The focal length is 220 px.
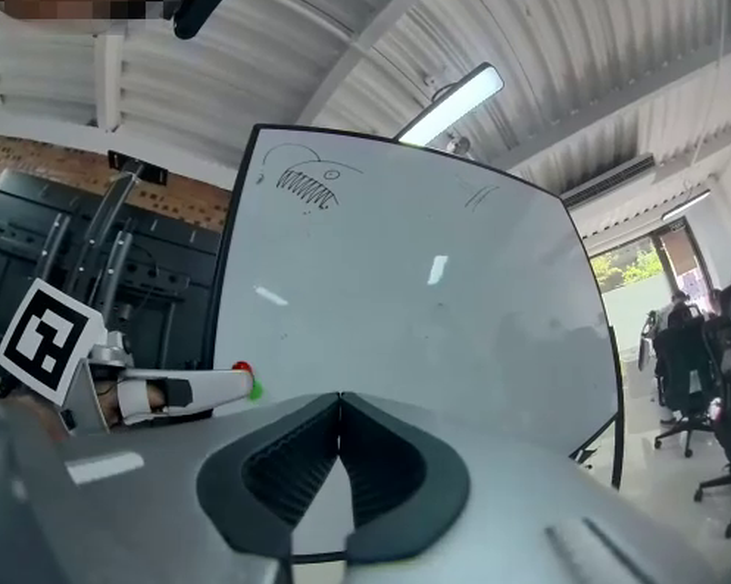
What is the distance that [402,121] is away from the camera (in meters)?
1.353

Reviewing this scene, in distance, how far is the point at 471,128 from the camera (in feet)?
4.546

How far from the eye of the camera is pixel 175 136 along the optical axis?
3.616 feet

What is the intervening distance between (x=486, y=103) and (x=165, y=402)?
201.7 cm

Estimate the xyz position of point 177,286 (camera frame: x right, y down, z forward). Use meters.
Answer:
(-0.560, -0.014, 0.536)

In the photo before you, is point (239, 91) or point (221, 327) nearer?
point (221, 327)

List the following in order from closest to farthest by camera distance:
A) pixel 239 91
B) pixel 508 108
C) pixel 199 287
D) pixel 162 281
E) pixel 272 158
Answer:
pixel 272 158
pixel 162 281
pixel 199 287
pixel 239 91
pixel 508 108

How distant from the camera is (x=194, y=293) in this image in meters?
0.625

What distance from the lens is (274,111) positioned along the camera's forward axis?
1.156 meters

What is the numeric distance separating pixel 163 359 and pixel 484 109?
7.283 ft

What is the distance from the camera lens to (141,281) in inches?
17.75

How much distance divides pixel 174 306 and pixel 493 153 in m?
2.354

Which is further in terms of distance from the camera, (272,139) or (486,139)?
(486,139)

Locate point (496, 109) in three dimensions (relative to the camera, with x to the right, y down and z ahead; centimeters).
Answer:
(97.0, -130.3, 121.2)

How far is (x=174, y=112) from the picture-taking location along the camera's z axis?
940mm

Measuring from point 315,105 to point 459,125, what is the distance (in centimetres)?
105.7

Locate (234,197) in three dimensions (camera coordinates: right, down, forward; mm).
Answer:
(-242, -176, 355)

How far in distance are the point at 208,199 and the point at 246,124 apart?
1.960 ft

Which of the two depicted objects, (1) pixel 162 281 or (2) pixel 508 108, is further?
(2) pixel 508 108

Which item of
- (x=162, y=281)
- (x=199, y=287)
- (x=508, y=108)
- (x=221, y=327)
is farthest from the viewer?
(x=508, y=108)

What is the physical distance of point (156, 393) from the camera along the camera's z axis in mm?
104

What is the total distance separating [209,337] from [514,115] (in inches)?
85.03

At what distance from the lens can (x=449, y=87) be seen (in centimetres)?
86.6
